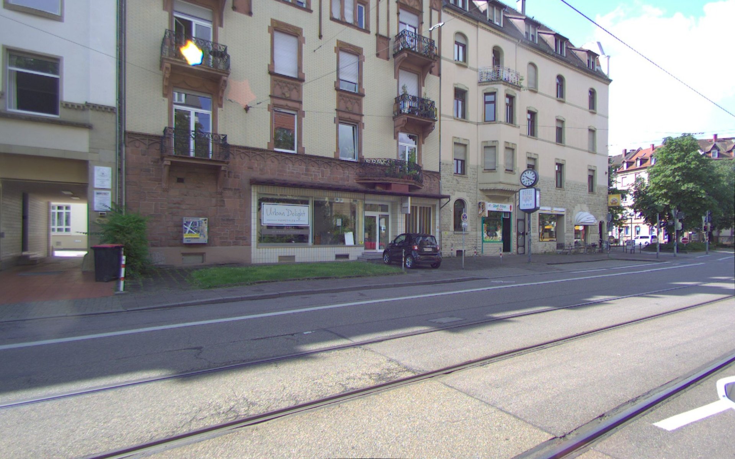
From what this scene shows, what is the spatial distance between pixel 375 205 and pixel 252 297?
14.8 meters

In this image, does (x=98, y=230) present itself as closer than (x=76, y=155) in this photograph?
Yes

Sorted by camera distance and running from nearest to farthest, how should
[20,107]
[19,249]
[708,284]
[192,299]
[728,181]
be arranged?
[192,299] → [708,284] → [20,107] → [19,249] → [728,181]

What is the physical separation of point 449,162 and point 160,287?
18.3m

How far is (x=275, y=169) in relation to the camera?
692 inches

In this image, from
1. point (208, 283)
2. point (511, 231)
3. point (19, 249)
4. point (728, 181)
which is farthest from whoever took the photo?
point (728, 181)

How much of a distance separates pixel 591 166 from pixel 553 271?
21.9 meters

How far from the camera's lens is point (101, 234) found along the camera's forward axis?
11570mm

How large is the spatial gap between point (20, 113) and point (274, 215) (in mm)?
9206

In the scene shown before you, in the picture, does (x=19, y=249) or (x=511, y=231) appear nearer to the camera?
(x=19, y=249)

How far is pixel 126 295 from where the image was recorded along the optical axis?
892 cm

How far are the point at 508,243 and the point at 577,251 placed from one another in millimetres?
6358

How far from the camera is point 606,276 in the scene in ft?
46.6

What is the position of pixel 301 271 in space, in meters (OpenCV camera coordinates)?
(-2.26, 1.24, 12.48)

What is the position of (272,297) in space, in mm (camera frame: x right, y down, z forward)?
(-2428, 1554, 9366)

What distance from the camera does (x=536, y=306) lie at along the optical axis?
25.9ft

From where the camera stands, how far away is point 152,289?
31.6 feet

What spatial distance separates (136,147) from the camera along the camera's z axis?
47.7ft

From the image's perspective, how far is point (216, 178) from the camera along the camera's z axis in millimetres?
15872

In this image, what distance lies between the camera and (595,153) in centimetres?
3409

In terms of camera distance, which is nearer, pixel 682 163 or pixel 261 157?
pixel 261 157

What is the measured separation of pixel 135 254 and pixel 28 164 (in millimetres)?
5676

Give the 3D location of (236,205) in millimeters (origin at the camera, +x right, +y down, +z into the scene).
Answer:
(-5879, -1122, 16609)
